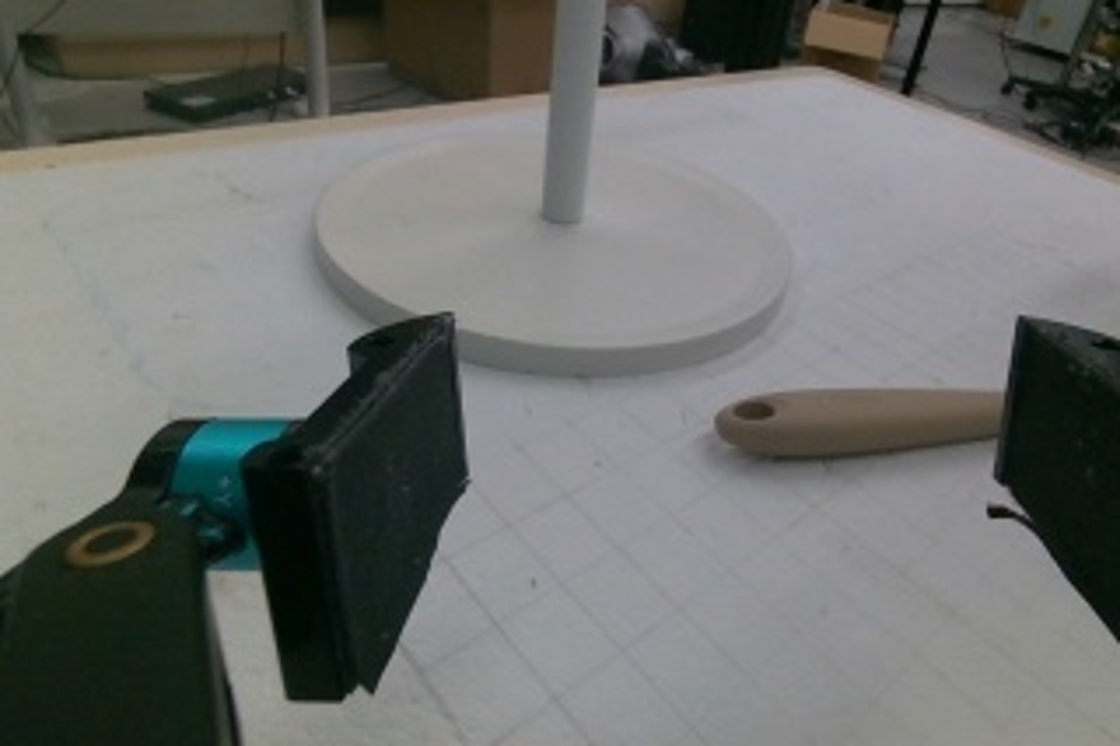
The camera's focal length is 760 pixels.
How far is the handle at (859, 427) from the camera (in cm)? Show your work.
Physical size: about 2.1 cm
Edge pixels: (859, 390), (859, 453)
Size in pixels = 453 - 390 = 63 px
Distance from the camera = focal length * physical size / size in pixels = 760 * 2.1 / 63 = 25.3 cm
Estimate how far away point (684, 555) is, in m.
0.21
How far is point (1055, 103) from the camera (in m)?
3.38
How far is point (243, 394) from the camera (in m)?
0.23
